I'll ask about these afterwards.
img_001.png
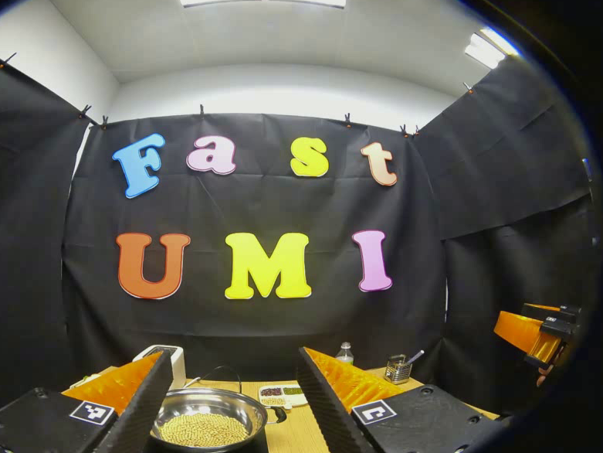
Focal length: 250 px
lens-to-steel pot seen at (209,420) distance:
33.9 centimetres
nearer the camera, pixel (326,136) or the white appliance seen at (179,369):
the white appliance seen at (179,369)
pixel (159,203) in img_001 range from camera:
90.4 centimetres
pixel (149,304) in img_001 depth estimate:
75.0 centimetres
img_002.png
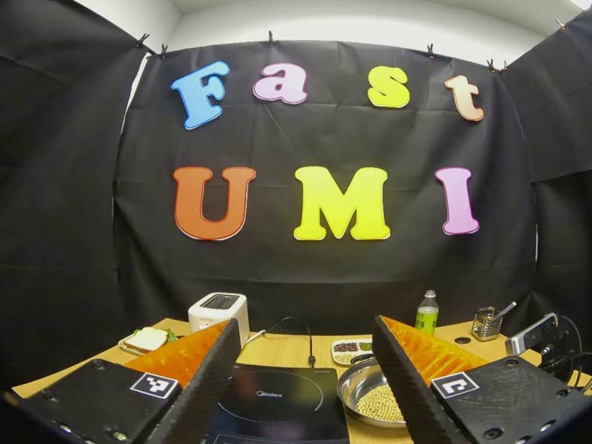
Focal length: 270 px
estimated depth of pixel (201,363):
9.5 centimetres
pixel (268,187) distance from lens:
91.1 centimetres
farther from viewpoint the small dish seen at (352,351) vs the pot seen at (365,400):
the small dish
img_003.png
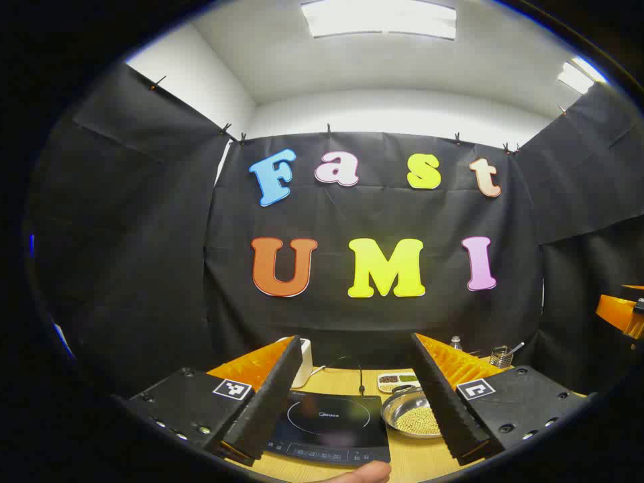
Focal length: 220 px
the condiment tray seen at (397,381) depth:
55.1 centimetres
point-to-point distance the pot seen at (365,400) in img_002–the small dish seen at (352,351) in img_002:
27.7 centimetres
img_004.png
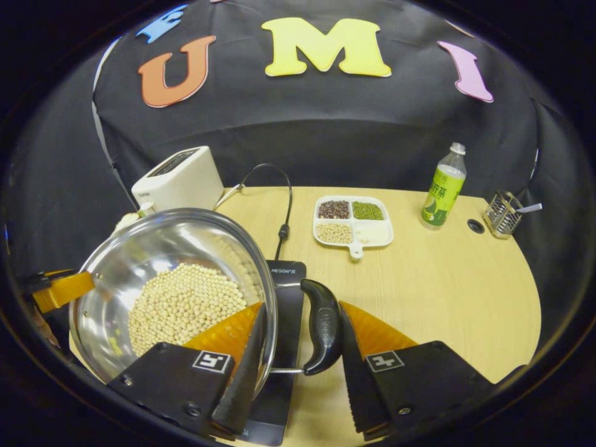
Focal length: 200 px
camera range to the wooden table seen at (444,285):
26.8 centimetres
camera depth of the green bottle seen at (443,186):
30.4 centimetres
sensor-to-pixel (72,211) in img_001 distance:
72.9 centimetres
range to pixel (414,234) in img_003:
89.8 centimetres
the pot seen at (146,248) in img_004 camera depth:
22.1 centimetres
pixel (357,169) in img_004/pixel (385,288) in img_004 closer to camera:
pixel (385,288) in img_004
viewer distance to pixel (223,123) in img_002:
93.9 centimetres
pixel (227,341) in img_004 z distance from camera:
8.4 centimetres
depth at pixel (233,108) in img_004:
48.4 centimetres
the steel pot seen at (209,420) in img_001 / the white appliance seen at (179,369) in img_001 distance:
27.6 centimetres
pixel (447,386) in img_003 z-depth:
6.1 centimetres
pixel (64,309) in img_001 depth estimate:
56.9 centimetres
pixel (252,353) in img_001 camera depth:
79.8 centimetres
